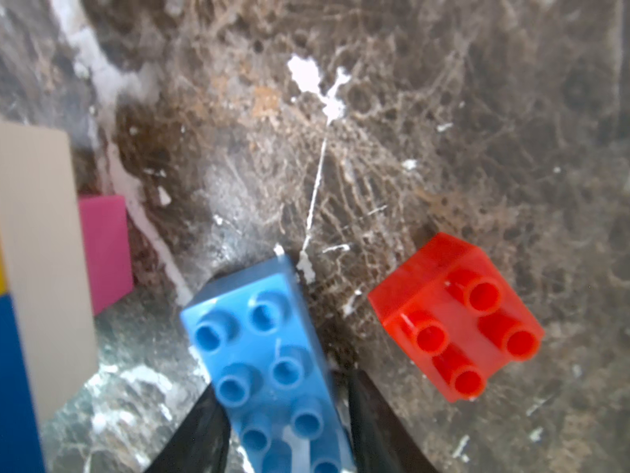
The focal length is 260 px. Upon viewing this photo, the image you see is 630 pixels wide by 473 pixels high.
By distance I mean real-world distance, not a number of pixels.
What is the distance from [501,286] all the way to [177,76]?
10.6 cm

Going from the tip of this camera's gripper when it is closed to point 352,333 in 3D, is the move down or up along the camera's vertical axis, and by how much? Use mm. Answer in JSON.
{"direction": "up", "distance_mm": 18}

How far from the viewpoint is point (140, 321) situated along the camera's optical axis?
9.2 cm

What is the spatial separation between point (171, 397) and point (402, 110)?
4.96 inches

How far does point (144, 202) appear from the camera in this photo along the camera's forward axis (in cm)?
8.3

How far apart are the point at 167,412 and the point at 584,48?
177 millimetres

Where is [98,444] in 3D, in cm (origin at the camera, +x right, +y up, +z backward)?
(-9.0, -8.0, -10.2)

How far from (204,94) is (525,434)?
0.528ft

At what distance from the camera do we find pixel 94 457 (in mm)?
103

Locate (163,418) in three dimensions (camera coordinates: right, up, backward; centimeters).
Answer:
(-6.1, -6.7, -10.0)

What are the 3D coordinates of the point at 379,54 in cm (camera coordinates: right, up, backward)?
(1.9, 4.9, -7.9)

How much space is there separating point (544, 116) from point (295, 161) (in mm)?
75

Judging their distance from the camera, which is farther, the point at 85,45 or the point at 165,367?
the point at 165,367

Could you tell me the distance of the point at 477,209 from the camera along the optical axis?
0.296 feet

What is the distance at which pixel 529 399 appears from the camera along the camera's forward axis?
0.345 feet

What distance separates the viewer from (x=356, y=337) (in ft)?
0.318

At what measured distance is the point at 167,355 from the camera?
95 millimetres

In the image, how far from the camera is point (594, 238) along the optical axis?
94 millimetres

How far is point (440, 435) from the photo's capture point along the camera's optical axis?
0.351 feet

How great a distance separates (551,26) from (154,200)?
0.418 ft

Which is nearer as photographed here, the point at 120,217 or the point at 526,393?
the point at 120,217

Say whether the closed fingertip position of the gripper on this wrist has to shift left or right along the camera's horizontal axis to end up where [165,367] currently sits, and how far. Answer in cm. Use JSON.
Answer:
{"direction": "left", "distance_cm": 4.8}

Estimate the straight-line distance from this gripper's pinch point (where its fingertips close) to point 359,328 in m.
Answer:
0.031

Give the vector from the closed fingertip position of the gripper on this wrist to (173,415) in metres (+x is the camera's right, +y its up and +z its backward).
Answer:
(-0.048, -0.016, -0.005)
